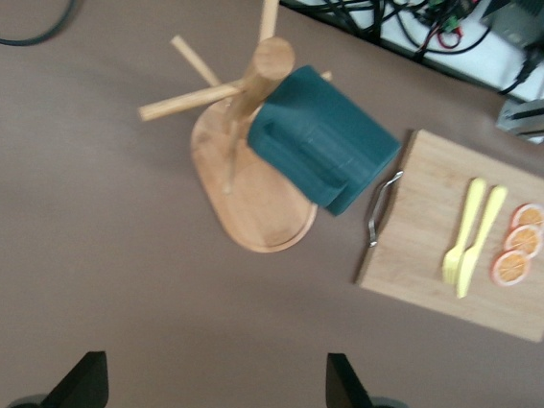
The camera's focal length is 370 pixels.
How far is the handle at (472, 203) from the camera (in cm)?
52.2
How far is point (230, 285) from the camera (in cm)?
53.5
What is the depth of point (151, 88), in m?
0.485
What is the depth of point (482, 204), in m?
0.543
